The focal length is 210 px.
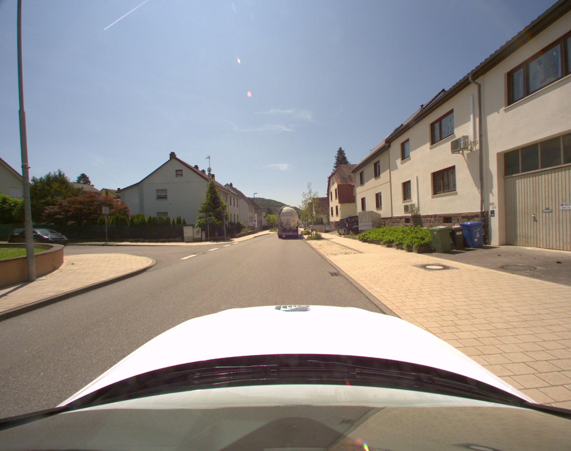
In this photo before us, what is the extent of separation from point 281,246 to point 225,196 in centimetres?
2226

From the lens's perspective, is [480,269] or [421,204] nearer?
[480,269]

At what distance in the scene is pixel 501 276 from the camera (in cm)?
508

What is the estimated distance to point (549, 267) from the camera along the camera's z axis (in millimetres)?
5403

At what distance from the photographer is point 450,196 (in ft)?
36.2

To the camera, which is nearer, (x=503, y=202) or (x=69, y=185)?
(x=503, y=202)

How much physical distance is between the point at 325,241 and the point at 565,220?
1276 cm

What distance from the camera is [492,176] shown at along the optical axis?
8.84m

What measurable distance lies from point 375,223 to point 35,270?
1847 centimetres

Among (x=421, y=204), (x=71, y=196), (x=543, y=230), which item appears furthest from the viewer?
(x=71, y=196)

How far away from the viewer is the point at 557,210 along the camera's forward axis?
6.98m

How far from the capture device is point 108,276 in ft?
20.6

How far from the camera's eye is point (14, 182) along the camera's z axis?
30207 mm

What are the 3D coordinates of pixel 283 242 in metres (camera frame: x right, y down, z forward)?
(-0.52, 1.64, 19.15)

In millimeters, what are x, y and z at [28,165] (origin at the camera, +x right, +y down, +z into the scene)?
(-7107, -1589, 5828)

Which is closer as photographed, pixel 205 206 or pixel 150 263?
pixel 150 263

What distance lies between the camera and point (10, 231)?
19907 millimetres

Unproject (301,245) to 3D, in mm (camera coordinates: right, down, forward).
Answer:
(915, 1588, 16431)

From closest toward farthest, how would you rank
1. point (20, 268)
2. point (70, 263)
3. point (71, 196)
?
point (20, 268) < point (70, 263) < point (71, 196)

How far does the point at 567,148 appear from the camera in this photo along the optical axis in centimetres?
718

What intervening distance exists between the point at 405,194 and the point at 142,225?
22415 mm

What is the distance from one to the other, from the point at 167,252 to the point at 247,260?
639 centimetres

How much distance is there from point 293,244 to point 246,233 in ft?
60.8
